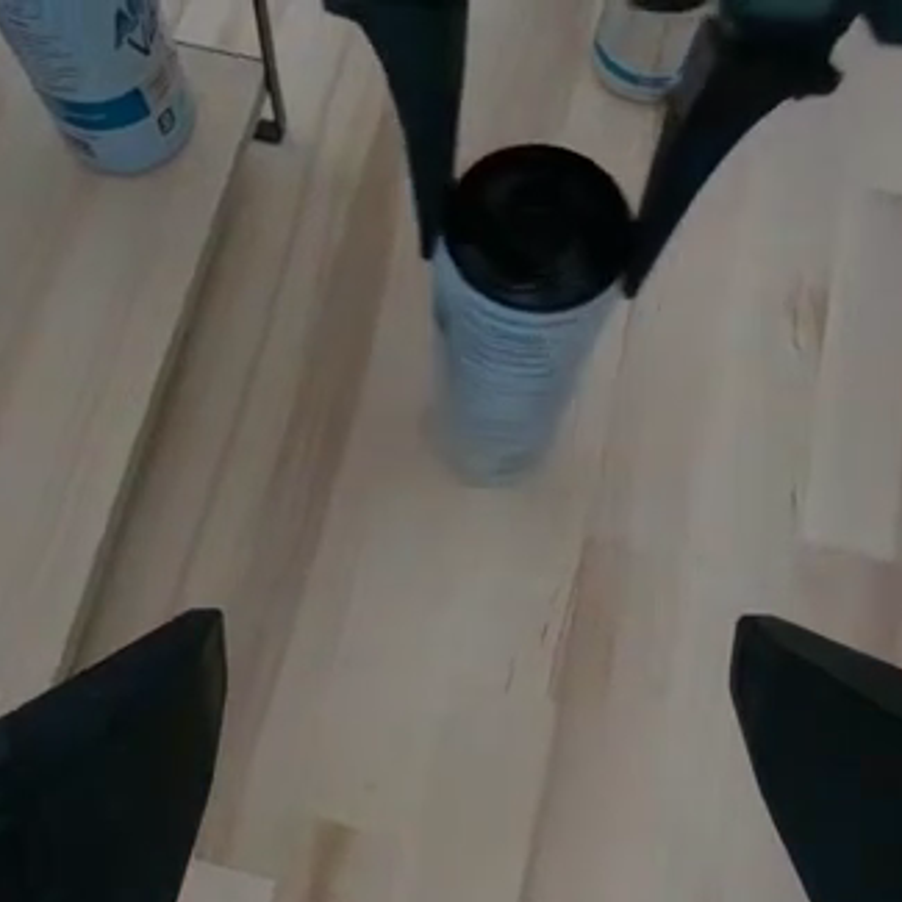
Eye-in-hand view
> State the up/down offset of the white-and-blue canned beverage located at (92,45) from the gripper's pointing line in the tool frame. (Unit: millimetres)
up: 101 millimetres
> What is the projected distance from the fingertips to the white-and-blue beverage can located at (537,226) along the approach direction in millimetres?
approximately 169 millimetres
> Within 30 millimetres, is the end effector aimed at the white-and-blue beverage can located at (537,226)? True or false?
false
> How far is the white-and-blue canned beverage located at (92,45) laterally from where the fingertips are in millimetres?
left: 126 millimetres
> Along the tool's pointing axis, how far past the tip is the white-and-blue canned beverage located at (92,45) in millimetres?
approximately 251 millimetres
